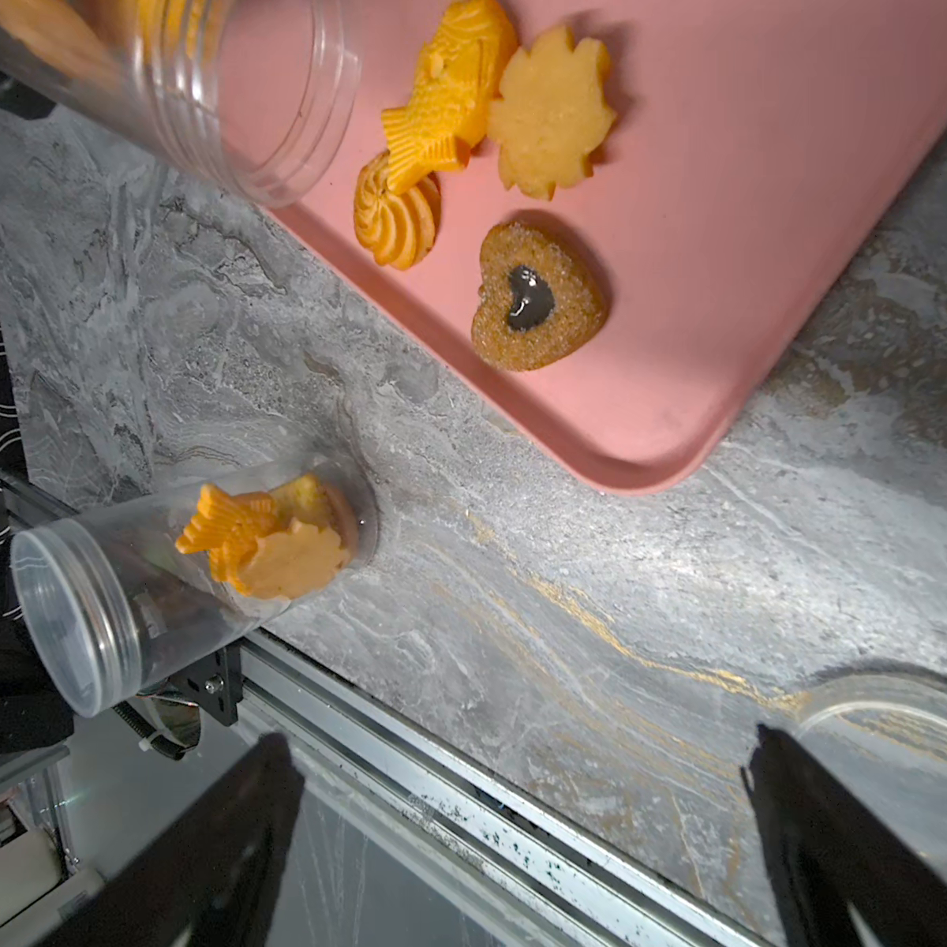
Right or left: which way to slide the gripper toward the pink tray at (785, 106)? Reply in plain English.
Relative to my fingers, the pink tray is on my right.
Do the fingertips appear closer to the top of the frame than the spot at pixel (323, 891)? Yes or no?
Yes.
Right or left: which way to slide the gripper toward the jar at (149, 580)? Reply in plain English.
Relative to my fingers, the jar at (149, 580) is on my left.
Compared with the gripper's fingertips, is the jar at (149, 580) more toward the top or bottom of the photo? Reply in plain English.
The jar at (149, 580) is nearer the top of the photo than the gripper's fingertips.
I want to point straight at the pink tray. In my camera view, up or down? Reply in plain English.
The gripper, to aim squarely at the pink tray, must move in the image up.
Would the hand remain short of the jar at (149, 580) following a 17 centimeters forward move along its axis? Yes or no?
No
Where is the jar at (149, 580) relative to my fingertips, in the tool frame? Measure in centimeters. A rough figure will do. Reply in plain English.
The fingertips will meet the jar at (149, 580) after a gripper-frame move of 14 centimeters left, 3 centimeters down and 9 centimeters forward.
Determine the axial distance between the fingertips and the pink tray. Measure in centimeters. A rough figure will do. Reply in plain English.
The approach-axis offset between the TCP and the pink tray is 11 centimeters.
